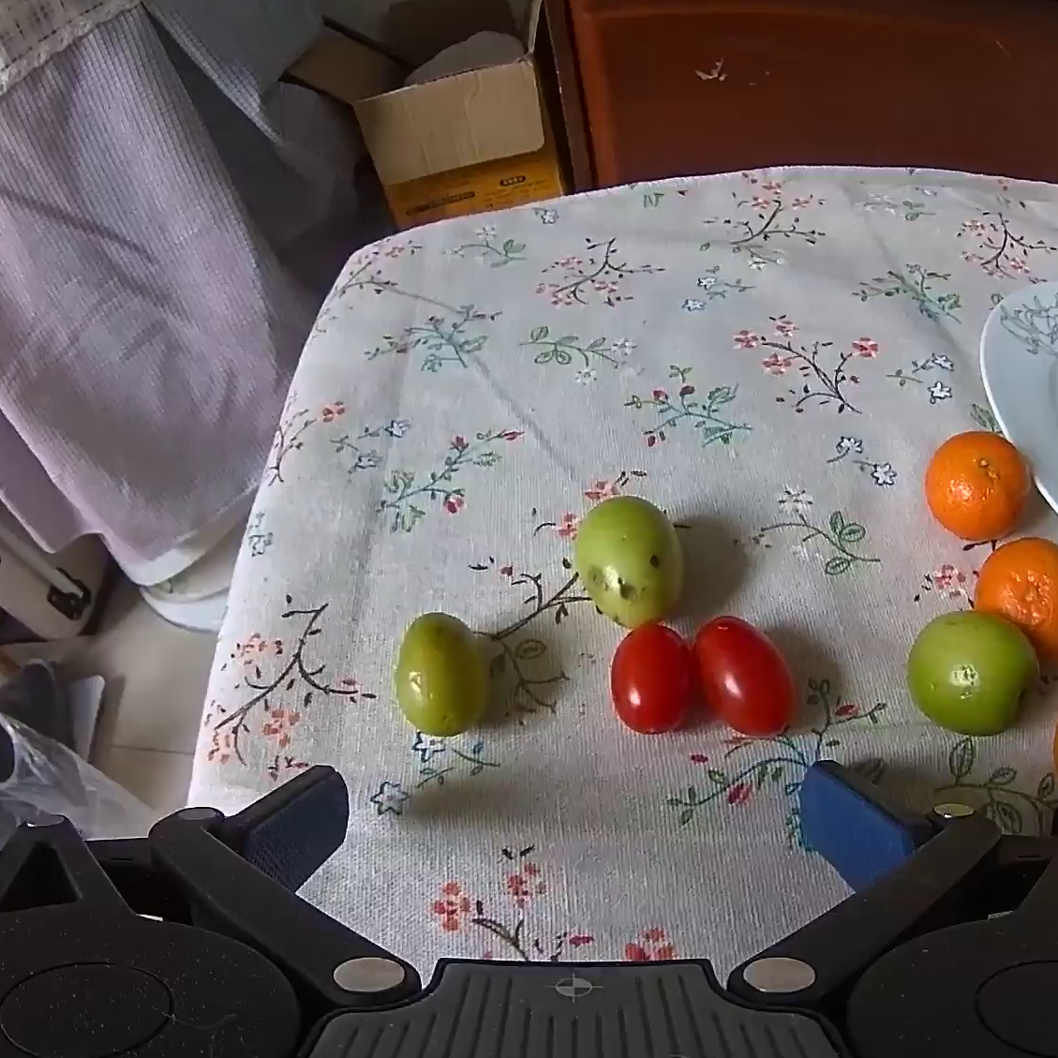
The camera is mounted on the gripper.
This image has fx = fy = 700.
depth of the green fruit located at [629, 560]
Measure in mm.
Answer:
169 millimetres
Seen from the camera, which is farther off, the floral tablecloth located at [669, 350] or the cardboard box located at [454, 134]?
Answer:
the cardboard box
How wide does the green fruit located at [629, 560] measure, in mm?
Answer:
27 millimetres
